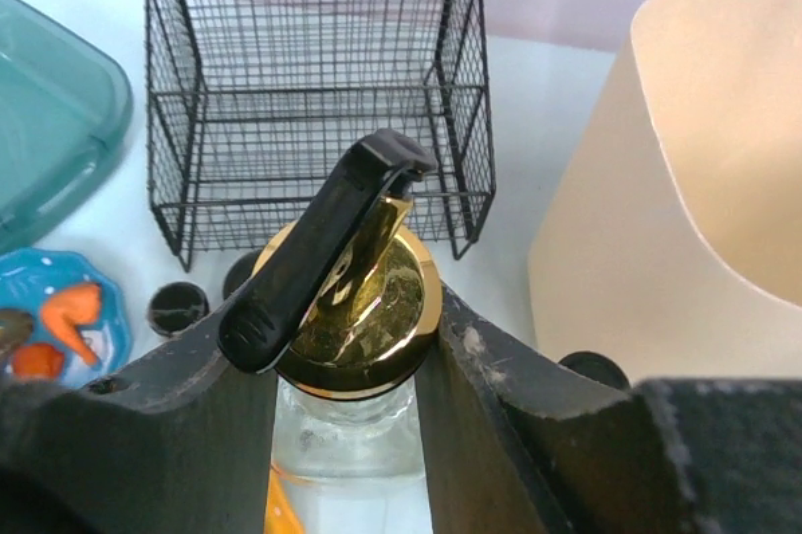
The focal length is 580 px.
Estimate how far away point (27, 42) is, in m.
0.62
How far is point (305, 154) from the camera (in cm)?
59.1
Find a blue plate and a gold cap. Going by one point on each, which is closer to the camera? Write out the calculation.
Blue plate: pixel (14, 279), depth ≈ 50.4 cm
Gold cap: pixel (353, 356), depth ≈ 10.1 cm
Compare the depths: 10.1 < 50.4
Answer: gold cap
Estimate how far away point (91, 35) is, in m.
0.69
